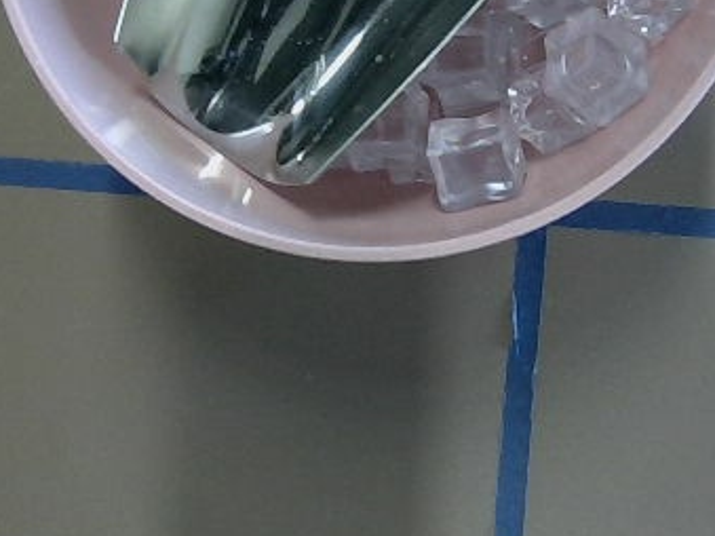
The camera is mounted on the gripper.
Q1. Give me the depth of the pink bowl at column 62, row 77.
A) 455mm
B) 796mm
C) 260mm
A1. C

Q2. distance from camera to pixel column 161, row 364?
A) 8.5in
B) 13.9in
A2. B

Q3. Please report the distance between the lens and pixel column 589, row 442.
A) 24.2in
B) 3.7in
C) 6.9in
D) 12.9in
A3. D

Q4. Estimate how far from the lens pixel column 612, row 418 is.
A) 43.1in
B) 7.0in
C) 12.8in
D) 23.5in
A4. C

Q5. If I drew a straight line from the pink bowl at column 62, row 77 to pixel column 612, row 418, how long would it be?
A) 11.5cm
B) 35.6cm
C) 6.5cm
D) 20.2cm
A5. D

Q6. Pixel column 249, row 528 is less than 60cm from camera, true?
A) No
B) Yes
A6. B

